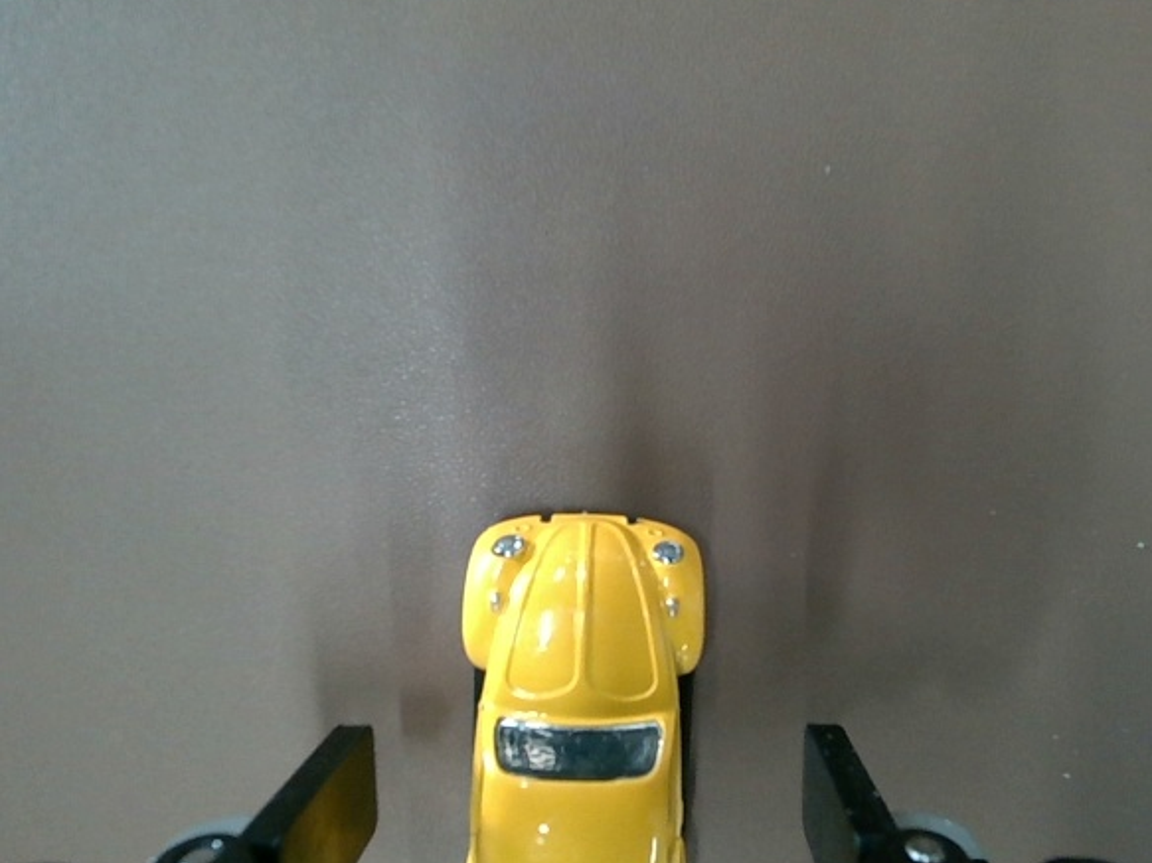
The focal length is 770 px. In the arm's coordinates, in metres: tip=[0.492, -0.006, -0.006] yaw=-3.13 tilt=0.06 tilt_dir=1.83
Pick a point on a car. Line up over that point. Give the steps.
Car: pixel (577, 719)
Where the gripper would land: (590, 742)
Offset right in the picture ≈ -0.001 m
Offset up in the picture ≈ 0.019 m
Picture right, in the arm's axes = (cos(yaw), sin(yaw)) = (cos(-3.13), sin(-3.13)) = (-1.000, -0.012)
Picture up, in the arm's axes = (-sin(yaw), cos(yaw)) = (0.012, -1.000)
Move = offset right × picture right + offset up × picture up = -0.001 × (-1.000, -0.012) + 0.019 × (0.012, -1.000) = (0.001, -0.019) m
Goal = tip + move = (0.492, -0.006) + (0.001, -0.019) = (0.493, -0.025) m
Length of the move = √(0.001² + (-0.019)²) = 0.019 m
Lined up before moving (within 0.02 m)? 0.019 < 0.02, so yes
